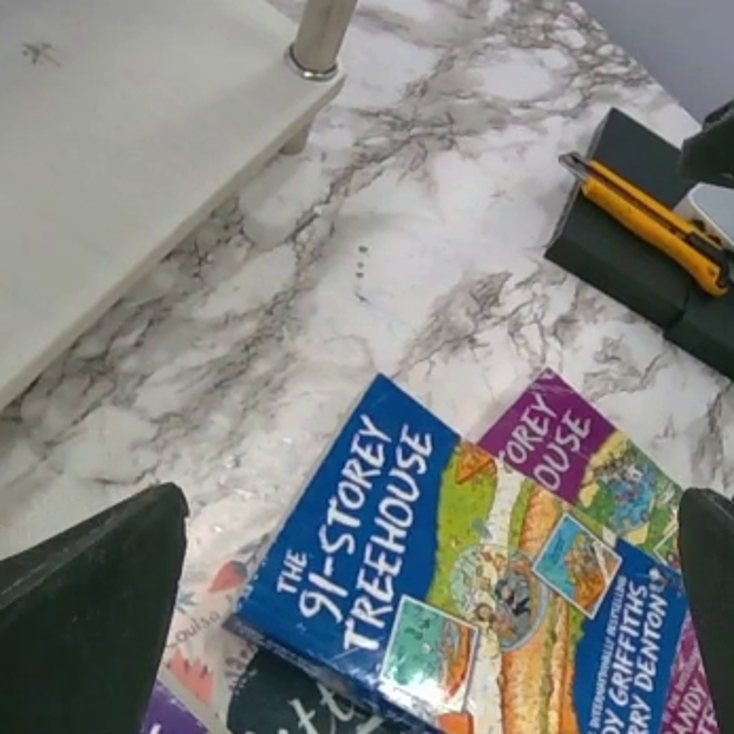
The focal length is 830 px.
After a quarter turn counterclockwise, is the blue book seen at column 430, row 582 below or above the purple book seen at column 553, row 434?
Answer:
below
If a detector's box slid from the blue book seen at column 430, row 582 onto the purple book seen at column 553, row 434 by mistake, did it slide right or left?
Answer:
right
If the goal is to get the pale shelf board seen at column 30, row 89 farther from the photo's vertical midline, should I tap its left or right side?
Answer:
right
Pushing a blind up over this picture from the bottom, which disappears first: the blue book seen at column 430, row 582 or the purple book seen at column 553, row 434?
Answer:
the blue book
